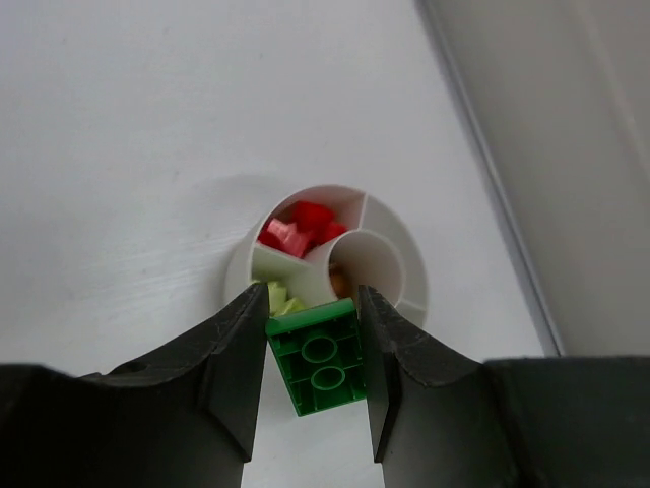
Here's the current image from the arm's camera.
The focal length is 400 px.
Which is the more faraway one, the surface at (103, 269) or the surface at (461, 60)? Answer: the surface at (461, 60)
Which is the more faraway one, the surface at (497, 33) or the surface at (51, 310)? Answer: the surface at (497, 33)
Which is the more faraway one, the surface at (455, 254) or the surface at (456, 450)? Answer: the surface at (455, 254)
